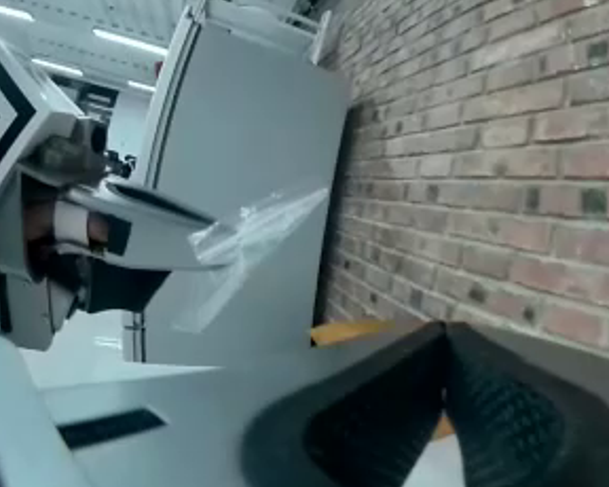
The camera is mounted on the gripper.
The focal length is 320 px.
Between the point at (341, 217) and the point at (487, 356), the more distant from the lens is the point at (341, 217).
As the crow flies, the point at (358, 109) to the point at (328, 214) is 40.2 cm.
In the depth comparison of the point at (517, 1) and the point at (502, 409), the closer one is the point at (502, 409).
